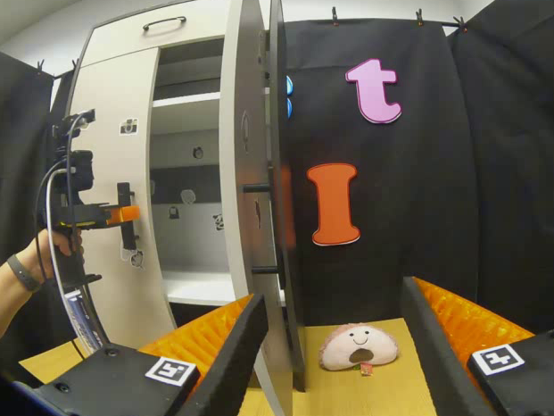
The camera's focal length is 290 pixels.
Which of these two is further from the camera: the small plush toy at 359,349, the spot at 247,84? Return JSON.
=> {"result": "small plush toy at 359,349"}
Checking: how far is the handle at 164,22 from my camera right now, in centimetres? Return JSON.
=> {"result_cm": 48.9}
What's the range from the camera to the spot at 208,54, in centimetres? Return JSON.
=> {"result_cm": 54.4}
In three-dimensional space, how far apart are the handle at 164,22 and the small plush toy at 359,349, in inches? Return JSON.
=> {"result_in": 38.4}
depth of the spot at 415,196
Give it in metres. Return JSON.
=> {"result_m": 0.826}
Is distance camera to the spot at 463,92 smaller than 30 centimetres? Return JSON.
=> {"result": false}
